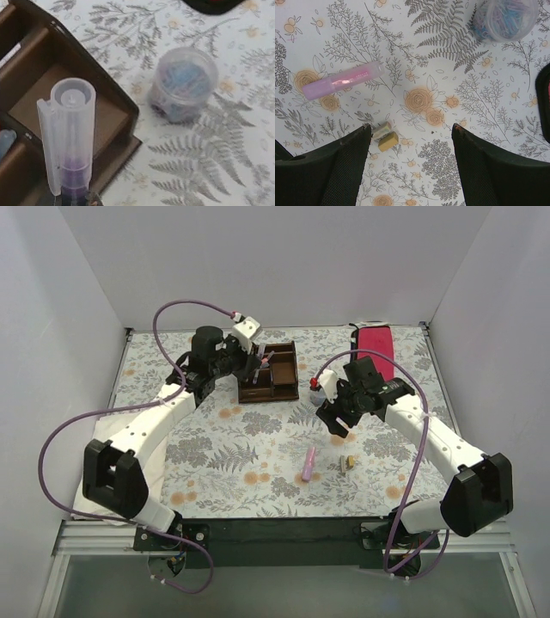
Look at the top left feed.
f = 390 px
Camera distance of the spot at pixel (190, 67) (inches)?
Somewhere near 15.5 inches.
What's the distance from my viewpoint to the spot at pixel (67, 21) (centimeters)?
Looks like 46.5 centimeters.
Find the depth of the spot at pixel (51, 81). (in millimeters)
It's roughly 330 millimeters from the lens.
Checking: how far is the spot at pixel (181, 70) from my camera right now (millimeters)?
The spot at pixel (181, 70) sits about 390 millimeters away.
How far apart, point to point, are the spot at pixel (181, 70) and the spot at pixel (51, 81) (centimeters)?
roughly 12.9 centimeters
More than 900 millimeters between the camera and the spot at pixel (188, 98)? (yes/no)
No.
